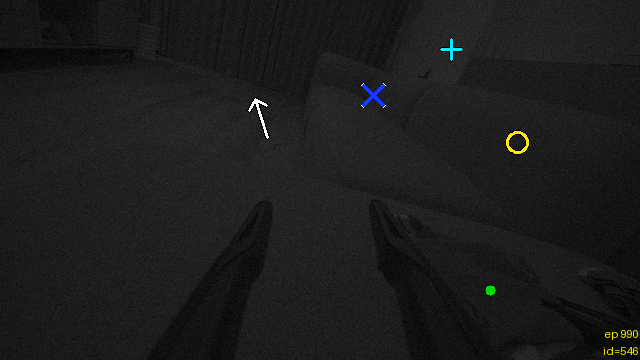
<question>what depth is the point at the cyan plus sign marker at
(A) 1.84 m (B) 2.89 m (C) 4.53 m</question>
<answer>(A)</answer>
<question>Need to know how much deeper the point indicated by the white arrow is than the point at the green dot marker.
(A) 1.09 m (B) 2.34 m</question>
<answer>(B)</answer>
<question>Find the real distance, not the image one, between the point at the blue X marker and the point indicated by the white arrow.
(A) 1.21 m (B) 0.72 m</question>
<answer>(A)</answer>
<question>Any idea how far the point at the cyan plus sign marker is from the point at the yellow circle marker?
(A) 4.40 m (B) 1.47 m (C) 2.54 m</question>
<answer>(B)</answer>
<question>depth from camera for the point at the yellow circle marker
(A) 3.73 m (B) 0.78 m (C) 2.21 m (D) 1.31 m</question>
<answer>(B)</answer>
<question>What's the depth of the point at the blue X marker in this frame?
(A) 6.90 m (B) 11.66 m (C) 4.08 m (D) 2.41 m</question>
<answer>(D)</answer>
